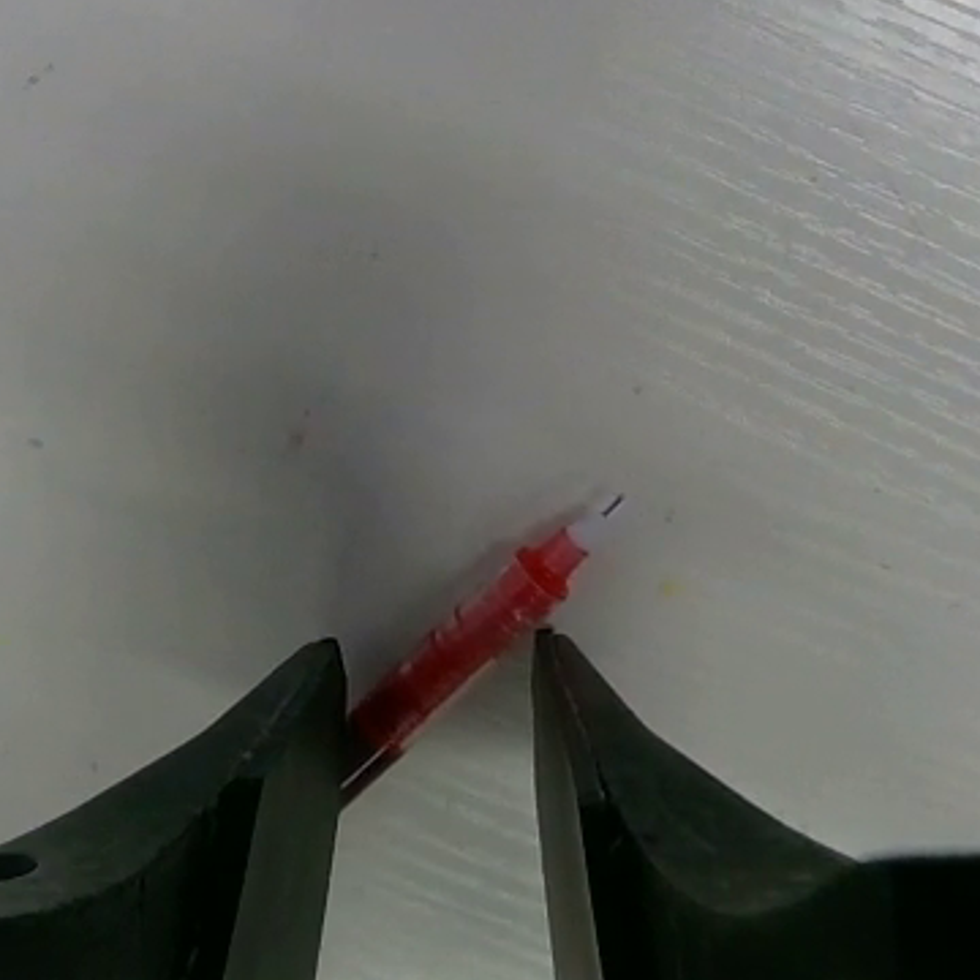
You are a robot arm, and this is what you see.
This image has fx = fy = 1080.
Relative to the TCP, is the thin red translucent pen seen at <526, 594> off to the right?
Yes.
